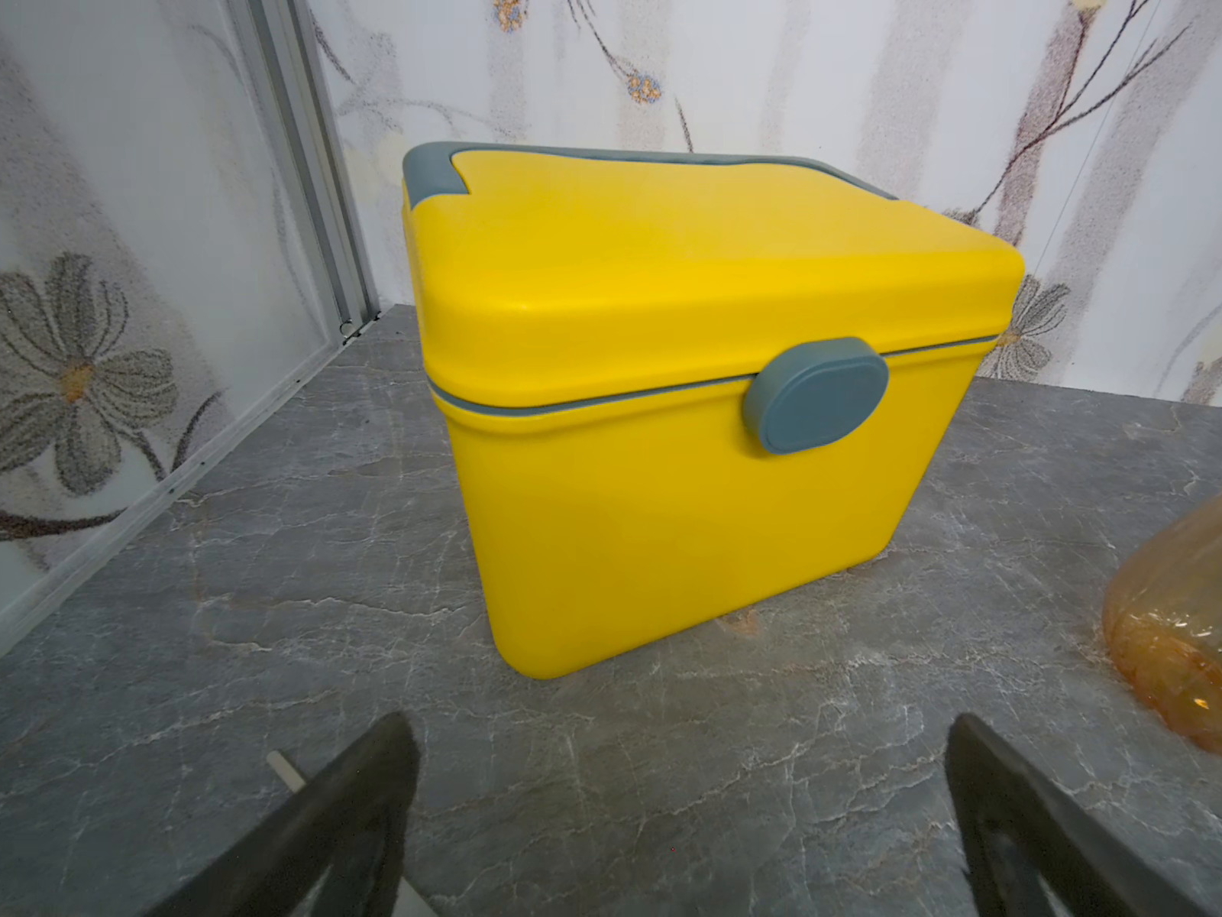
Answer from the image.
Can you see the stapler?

no

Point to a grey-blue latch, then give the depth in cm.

(818, 393), 14.8 centimeters

